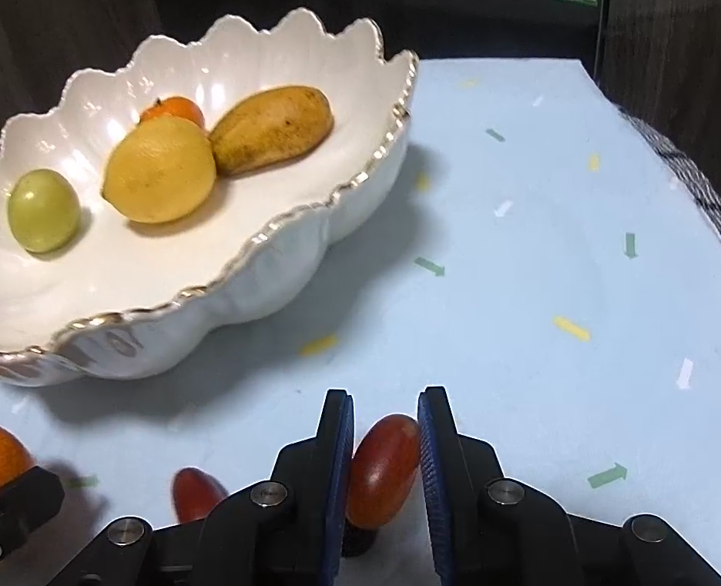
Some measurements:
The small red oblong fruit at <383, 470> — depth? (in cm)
10.9 centimetres
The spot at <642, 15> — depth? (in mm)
300 millimetres
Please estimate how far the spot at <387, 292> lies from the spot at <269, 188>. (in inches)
3.8 inches
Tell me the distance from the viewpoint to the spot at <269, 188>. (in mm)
250 millimetres
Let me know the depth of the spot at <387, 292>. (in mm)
199 millimetres
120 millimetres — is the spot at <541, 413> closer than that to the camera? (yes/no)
No
